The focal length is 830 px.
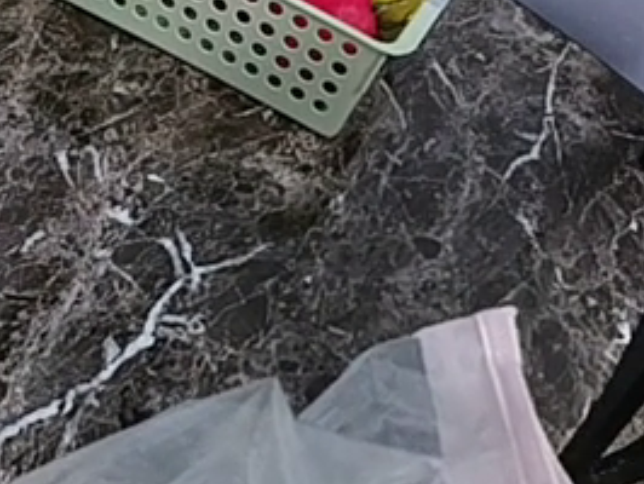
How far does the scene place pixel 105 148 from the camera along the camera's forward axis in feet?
1.405

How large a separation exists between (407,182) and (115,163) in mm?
170

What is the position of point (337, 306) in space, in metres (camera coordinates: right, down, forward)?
(0.008, 0.032, 0.419)

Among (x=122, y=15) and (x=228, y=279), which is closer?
(x=228, y=279)

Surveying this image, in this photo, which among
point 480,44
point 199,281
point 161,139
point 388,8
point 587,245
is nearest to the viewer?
point 199,281

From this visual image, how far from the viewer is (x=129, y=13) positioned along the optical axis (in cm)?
46.8

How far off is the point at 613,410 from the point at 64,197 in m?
0.283

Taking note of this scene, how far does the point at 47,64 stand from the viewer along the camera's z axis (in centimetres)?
44.9

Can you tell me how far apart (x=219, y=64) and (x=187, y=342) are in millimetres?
173

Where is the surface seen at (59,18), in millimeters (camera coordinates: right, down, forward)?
(-157, -136, 472)

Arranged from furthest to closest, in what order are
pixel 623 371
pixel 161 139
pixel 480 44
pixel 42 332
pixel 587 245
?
pixel 480 44
pixel 587 245
pixel 161 139
pixel 42 332
pixel 623 371

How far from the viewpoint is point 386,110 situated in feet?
1.698

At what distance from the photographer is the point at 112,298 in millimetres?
379

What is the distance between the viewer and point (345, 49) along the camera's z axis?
42.9 centimetres

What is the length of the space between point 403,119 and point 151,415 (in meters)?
0.256

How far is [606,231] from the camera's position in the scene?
0.525m

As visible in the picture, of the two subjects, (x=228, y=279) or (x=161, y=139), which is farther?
(x=161, y=139)

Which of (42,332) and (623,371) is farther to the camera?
(42,332)

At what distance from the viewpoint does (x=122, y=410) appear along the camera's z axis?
350 mm

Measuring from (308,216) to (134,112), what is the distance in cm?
11.3

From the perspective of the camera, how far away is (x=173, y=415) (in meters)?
0.352

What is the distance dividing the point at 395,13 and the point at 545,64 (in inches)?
7.38

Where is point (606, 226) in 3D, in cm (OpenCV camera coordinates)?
(18.7, -1.3, 52.9)
